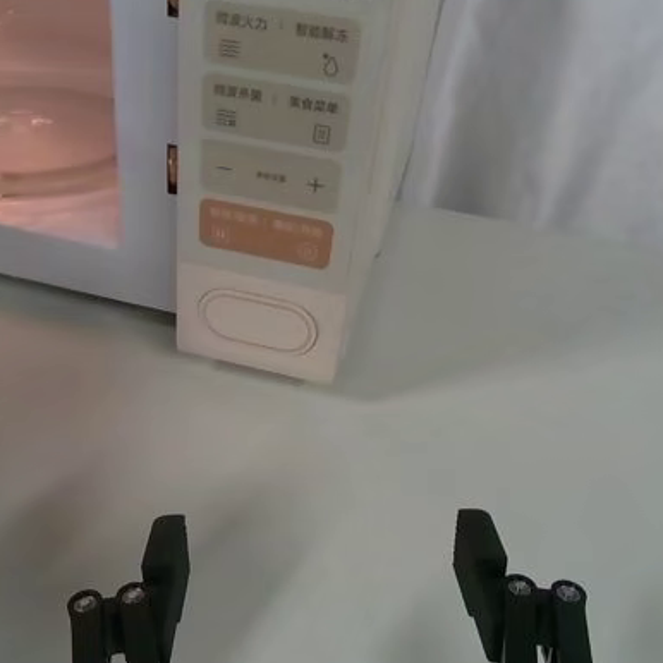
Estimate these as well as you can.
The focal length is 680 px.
Query: Does the orange rectangular key measure wider than 0.9 centimeters across?
Result: Yes
Query: Roughly how long would you say the orange rectangular key is?
Result: About 5.8 centimeters
Query: How far is the orange rectangular key from where the picture was taken?
Result: About 29.4 centimeters
